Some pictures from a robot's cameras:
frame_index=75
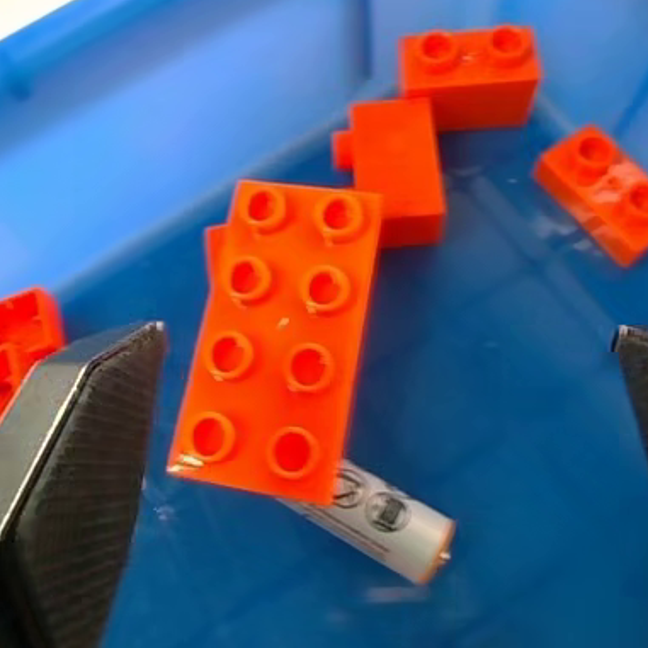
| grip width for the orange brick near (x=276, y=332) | 0.031 meters |
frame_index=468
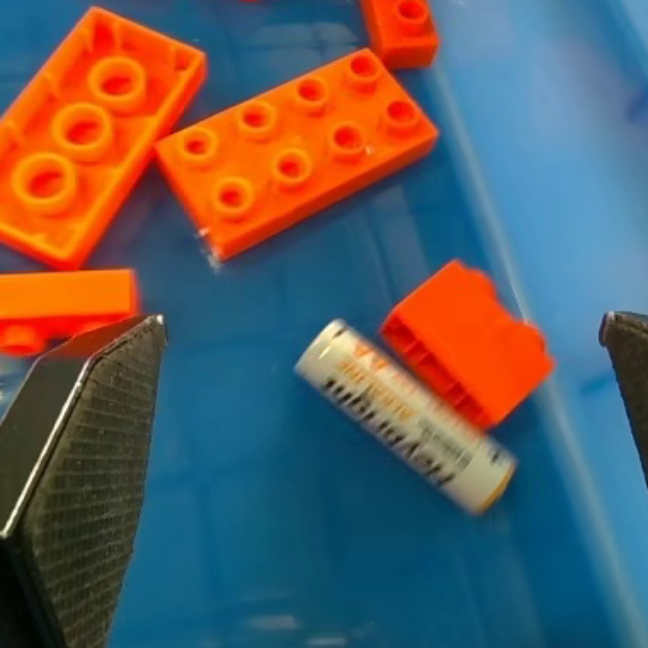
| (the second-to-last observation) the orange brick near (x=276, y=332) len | 0.062 meters |
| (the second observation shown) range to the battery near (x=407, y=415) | 0.136 meters |
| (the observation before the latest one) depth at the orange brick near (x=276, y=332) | 0.129 meters |
